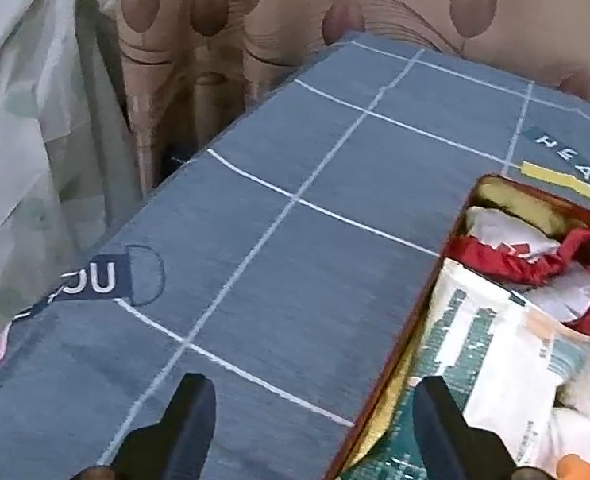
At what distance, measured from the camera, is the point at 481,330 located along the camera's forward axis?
8.19 inches

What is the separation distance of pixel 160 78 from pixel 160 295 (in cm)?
43.1

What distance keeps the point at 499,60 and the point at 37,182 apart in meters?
0.580

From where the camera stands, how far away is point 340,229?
31.0 cm

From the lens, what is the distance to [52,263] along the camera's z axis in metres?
0.627

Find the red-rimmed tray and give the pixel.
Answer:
(385,405)

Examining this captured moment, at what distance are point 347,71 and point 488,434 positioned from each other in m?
0.411

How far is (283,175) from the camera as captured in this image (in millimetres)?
340

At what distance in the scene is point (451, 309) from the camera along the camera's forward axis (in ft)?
0.726

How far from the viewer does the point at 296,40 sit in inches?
22.00

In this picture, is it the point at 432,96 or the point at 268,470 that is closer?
the point at 268,470

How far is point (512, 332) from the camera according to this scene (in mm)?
206

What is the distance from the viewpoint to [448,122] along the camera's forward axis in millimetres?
399

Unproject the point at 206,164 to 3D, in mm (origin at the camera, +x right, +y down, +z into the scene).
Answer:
(-62, -53, 337)

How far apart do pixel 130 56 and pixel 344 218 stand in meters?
0.397

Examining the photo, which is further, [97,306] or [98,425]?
[97,306]

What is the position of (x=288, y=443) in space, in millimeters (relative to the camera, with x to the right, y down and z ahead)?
(-3, 95, 214)
